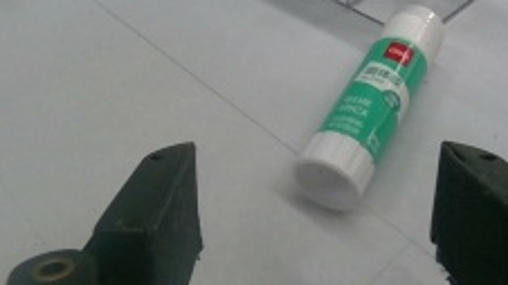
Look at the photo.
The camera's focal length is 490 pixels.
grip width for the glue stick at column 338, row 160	0.9 inches
